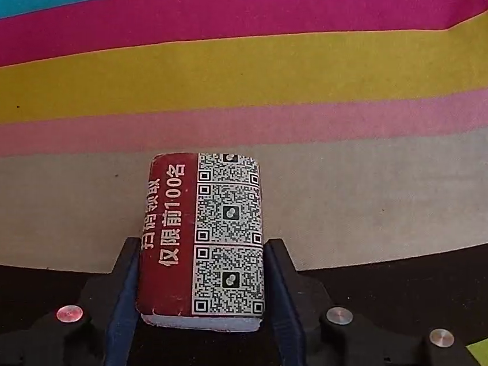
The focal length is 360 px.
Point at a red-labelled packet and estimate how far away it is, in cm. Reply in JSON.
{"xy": [200, 279], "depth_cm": 9.7}
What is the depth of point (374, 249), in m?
0.126
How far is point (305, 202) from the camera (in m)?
0.141
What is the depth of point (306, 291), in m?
0.086
